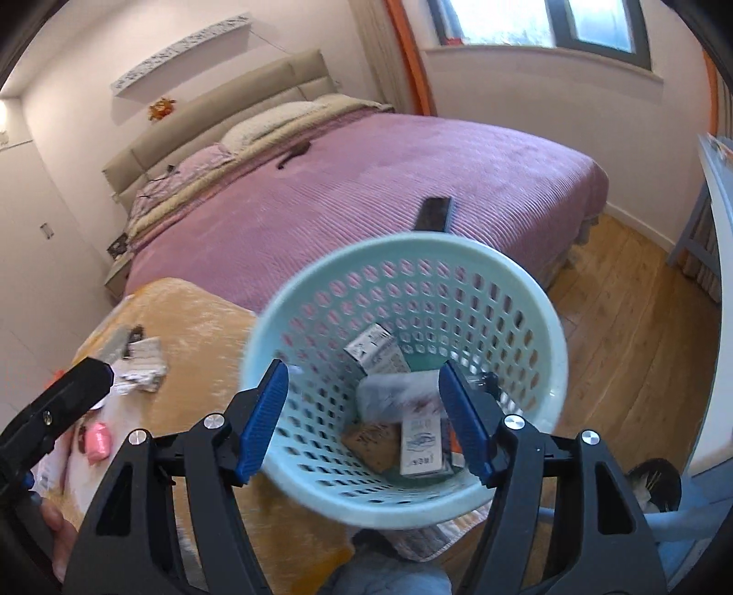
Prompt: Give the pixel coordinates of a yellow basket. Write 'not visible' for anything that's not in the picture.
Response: not visible

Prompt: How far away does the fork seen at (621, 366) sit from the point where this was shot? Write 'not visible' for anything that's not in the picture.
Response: not visible

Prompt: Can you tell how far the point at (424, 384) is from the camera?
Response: Its depth is about 30.9 centimeters.

